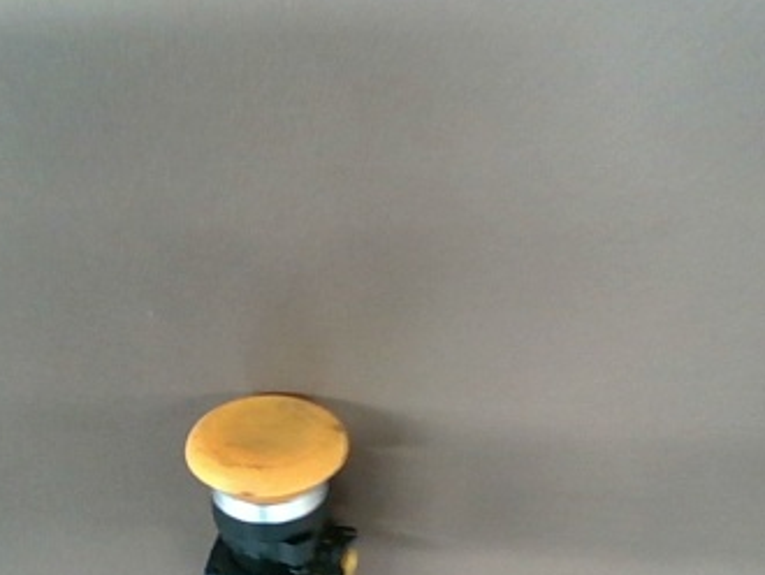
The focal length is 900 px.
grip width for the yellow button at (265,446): 4 centimetres
